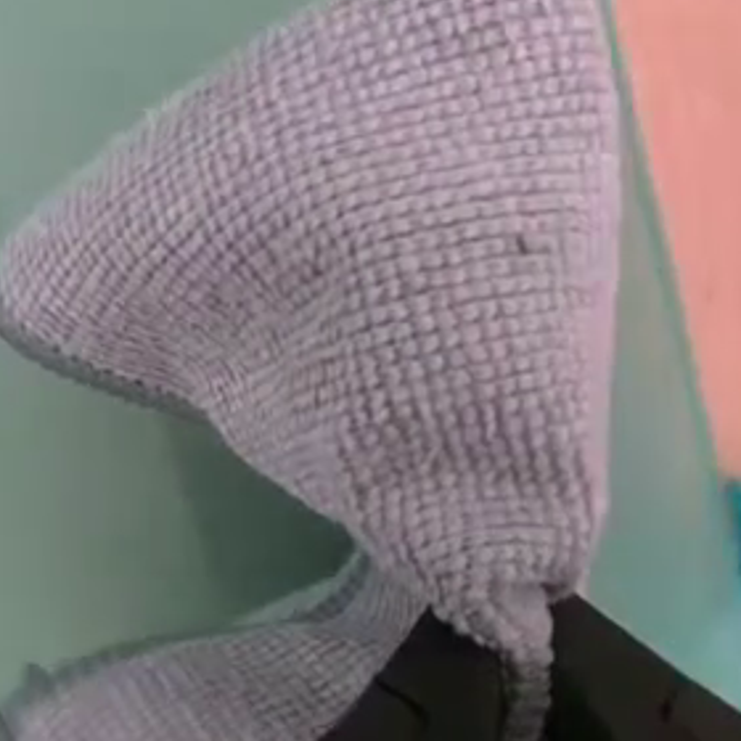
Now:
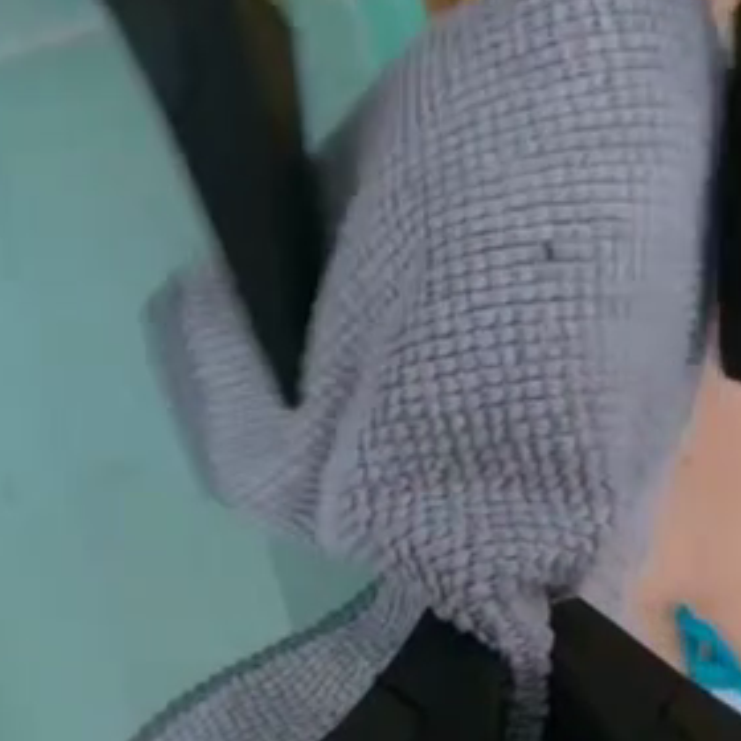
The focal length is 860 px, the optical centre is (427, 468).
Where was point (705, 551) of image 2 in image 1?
out of view
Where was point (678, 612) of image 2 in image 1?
[733, 488]
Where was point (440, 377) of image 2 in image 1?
moved
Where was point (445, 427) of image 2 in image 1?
moved
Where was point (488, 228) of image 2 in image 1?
moved
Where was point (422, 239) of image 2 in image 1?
moved
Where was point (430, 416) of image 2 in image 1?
moved
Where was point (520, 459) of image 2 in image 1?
moved
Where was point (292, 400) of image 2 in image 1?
moved
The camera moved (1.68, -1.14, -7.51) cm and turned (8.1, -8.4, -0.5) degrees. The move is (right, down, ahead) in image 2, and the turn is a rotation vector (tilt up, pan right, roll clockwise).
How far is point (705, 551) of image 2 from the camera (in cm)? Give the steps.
In image 1: out of view, so can't triangulate
Estimated depth ≈ 24.0 cm
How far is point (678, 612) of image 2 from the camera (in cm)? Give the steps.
In image 1: (733, 488)
Lens distortion: small
Without the rotation = (733, 488) rotated by (-8.1, 8.4, 0.5) degrees = (889, 620)
Parallax in x = 889 - 678 = 211 px
Pixels from centre = 889 - 427 = 462 px
Depth = (focal length * move right - pixels from centre * move ahead) / parallax = (860 * 1.68 - 462 * (-7.51)) / 211 = (1444.8 - (-3469.62)) / 211 = 4914.42 / 211 = 23.3 cm
